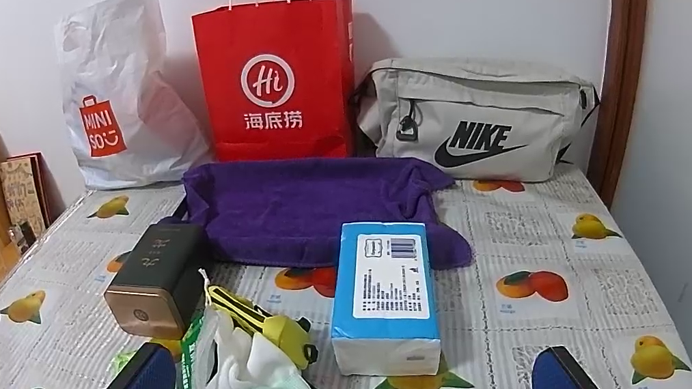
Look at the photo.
- will need to grip the blue tissue pack, how wide is it
- 3.4 inches
- The blue tissue pack or the purple towel, farther from camera?
- the purple towel
